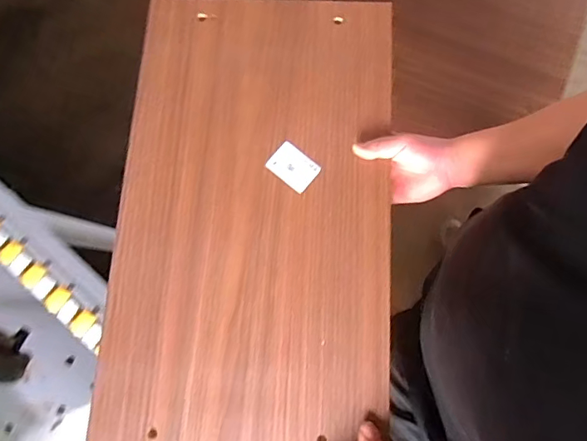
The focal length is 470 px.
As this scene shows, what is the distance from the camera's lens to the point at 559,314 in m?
0.263

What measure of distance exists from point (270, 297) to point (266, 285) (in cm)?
1.5

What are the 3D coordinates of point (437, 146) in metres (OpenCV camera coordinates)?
(0.183, -0.094, 0.572)

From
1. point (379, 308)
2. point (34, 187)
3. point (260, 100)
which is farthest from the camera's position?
point (34, 187)

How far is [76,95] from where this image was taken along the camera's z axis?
1.641 m

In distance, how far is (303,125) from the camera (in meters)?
0.613

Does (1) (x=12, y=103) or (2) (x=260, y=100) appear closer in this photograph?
(2) (x=260, y=100)

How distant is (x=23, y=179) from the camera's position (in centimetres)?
153.1

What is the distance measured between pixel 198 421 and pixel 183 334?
0.096m

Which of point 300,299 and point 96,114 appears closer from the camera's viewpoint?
point 300,299

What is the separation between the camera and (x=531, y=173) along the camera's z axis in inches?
20.54

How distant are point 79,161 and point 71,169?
0.037 metres

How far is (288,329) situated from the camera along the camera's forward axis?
0.572 metres

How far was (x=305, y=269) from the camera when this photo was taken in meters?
0.581

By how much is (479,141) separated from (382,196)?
0.449 feet

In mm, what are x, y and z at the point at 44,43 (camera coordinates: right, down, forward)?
(-840, -605, 1633)

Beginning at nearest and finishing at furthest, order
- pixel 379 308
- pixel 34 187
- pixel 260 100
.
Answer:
pixel 379 308, pixel 260 100, pixel 34 187

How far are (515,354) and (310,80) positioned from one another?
0.449m

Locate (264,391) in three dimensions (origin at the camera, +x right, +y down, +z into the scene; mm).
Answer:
(-30, 192, 564)

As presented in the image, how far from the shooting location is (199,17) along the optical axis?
2.121 ft

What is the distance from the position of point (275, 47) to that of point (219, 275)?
31.3 centimetres

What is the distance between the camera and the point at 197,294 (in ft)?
1.927

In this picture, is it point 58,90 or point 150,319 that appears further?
point 58,90
